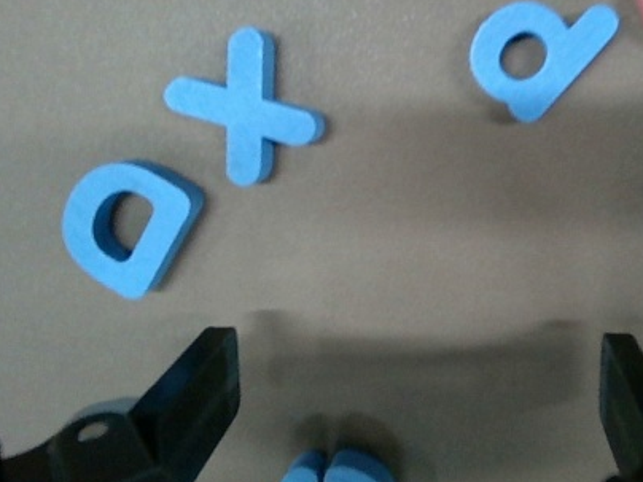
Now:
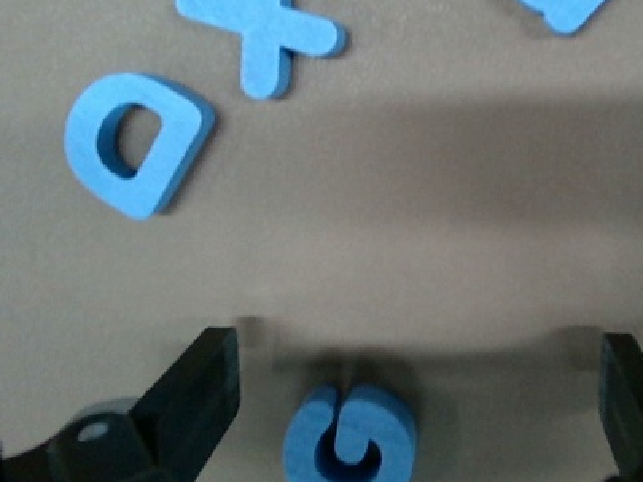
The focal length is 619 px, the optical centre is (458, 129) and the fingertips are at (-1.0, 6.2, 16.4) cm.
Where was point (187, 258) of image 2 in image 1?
[178, 331]
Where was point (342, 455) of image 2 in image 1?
out of view
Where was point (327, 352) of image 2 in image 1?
[312, 419]
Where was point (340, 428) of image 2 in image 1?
out of view
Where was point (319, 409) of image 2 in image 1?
[304, 475]
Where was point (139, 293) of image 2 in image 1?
[134, 366]
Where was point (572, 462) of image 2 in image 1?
out of view
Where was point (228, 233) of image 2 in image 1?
[217, 307]
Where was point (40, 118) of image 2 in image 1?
[39, 204]
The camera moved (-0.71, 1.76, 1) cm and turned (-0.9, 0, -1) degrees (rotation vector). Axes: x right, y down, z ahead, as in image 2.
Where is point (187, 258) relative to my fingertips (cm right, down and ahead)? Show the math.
In image 1: (178, 331)
Lens distortion: small
Corrected for the turn = (178, 331) rotated by (0.9, 0, 1) degrees = (176, 315)
Parallax in y = 315 − 258 = 57 px
Pixels from centre = 315 − 129 = 186 px
Depth = (focal length × move down − pixels from centre × move ahead) ÷ parallax = (619 × 1.76 − 186 × 1) ÷ 57 = (1089.44 − 186) ÷ 57 = 903.44 ÷ 57 = 15.8 cm
Right of the camera = (x − centre x) × depth ÷ focal length = (187 − 458) × 15.8 ÷ 619 = -6.9 cm
Down from the camera = (y − centre y) × depth ÷ focal length = (258 − 129) × 15.8 ÷ 619 = 3.3 cm
Offset = (right, down, depth) − fingertips = (-6.9, 3.3, 15.8) − (-1.0, 6.2, 16.4) = (-5.9, -2.9, -0.6) cm
Would closing now pinch that exact spot? no
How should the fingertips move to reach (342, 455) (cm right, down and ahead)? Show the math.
In image 1: out of view, so can't triangulate
Depth by eye ≈ 14.5 cm
Right of the camera = (x − centre x) × depth ÷ focal length = (342 − 458) × 14.5 ÷ 619 = -2.7 cm
Down from the camera = (y − centre y) × depth ÷ focal length = (455 − 129) × 14.5 ÷ 619 = 7.6 cm
Offset = (right, down, depth) − fingertips = (-2.7, 7.6, 14.5) − (-1.0, 6.2, 16.4) = (-1.7, 1.4, -1.9) cm
Would closing now pinch that exact spot? maybe
